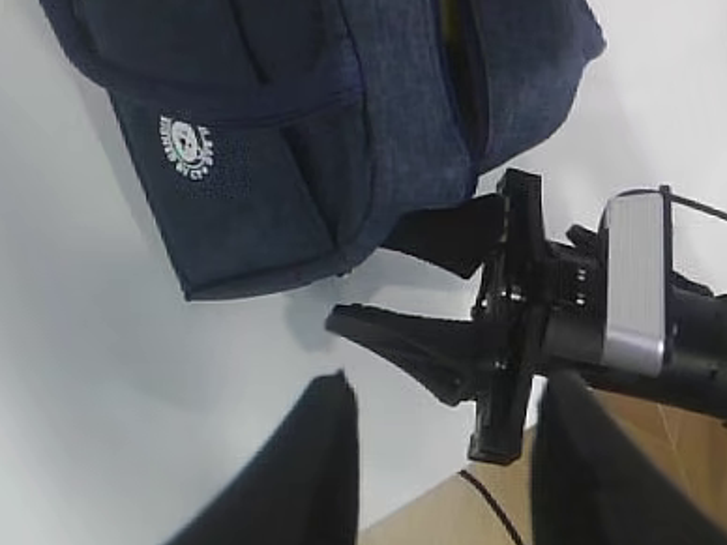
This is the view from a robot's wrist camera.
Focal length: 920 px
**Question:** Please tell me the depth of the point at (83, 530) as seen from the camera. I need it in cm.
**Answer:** about 42.2 centimetres

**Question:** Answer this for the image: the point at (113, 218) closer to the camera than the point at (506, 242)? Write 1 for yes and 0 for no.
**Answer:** 0

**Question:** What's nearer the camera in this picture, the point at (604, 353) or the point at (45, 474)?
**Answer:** the point at (604, 353)

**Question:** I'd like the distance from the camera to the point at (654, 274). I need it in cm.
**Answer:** about 35.6 centimetres

